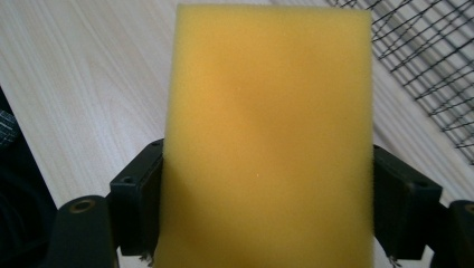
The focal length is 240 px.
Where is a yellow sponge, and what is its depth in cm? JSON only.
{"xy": [268, 139], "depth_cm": 7.5}
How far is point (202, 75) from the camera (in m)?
0.08
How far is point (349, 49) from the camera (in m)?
0.08
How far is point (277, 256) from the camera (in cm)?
7.3
